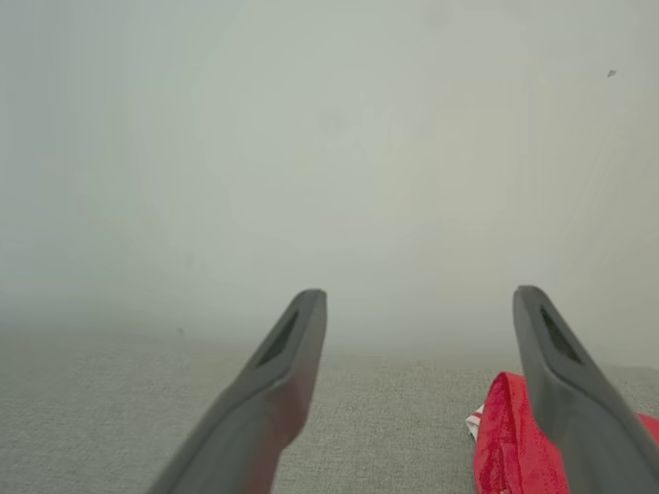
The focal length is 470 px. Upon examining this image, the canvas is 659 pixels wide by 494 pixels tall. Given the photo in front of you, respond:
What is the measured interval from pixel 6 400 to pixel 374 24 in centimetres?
36.7

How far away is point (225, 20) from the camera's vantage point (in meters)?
0.404

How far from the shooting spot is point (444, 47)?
37.1 cm

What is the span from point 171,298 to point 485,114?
0.361 metres

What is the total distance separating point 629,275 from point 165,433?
407 mm

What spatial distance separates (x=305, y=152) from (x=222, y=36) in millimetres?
105

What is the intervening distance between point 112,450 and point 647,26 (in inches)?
18.37

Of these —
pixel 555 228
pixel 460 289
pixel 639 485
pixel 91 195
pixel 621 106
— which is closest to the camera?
pixel 639 485

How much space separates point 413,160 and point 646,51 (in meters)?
0.205

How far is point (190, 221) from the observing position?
0.482m

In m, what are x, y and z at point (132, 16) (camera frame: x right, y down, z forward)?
(-0.149, -0.179, 0.420)

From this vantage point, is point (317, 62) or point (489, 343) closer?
point (317, 62)

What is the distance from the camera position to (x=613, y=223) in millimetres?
387

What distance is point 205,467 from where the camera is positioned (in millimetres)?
68

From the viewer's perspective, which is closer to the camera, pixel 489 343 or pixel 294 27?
pixel 294 27

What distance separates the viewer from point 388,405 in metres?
0.303

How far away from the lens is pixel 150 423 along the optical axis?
1.008 feet

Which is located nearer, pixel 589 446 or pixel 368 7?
pixel 589 446

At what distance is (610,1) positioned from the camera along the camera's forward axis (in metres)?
0.329

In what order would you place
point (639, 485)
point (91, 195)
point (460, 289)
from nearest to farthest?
point (639, 485) < point (460, 289) < point (91, 195)

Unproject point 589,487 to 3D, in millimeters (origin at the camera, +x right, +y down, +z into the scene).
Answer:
(39, 36, 61)

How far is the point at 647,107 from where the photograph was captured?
347 millimetres

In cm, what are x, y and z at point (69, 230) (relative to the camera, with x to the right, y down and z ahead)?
(-24.4, -1.4, 51.5)
